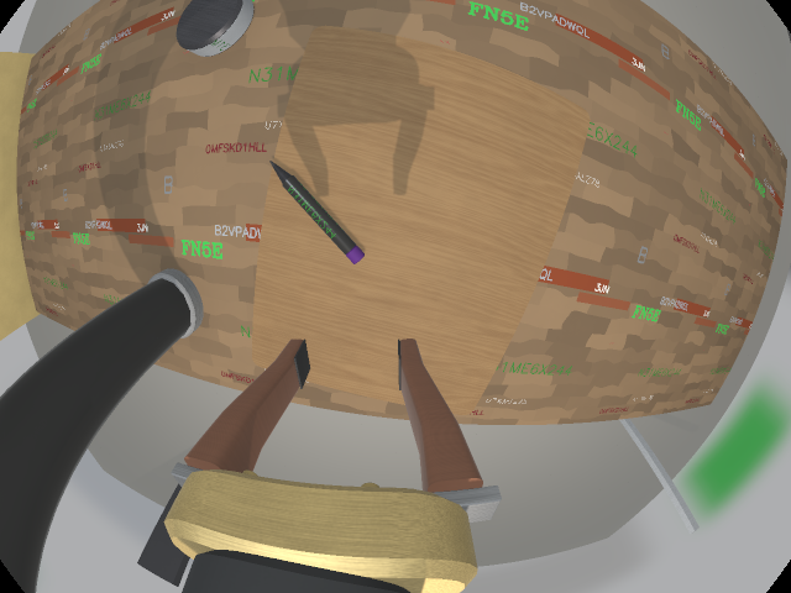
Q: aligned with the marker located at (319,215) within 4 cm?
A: no
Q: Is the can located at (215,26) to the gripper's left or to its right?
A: left
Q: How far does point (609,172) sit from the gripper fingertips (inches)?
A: 12.5 in
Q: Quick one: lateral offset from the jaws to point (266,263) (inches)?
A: left by 4.4 in
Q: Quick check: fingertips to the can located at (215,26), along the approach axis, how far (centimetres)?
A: 10.6 cm
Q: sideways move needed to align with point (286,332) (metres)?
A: left by 0.100 m
